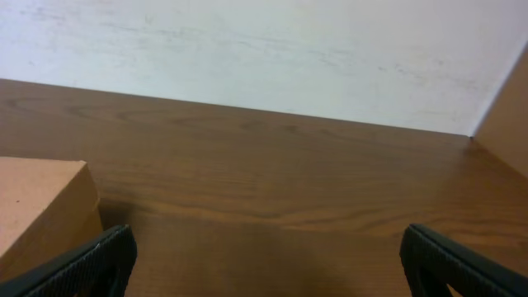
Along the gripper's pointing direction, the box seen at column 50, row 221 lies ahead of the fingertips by 0.072 metres.
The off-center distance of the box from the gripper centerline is 0.145 metres left.
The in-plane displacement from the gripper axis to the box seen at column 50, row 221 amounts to 0.145 metres left and 0.051 metres down.
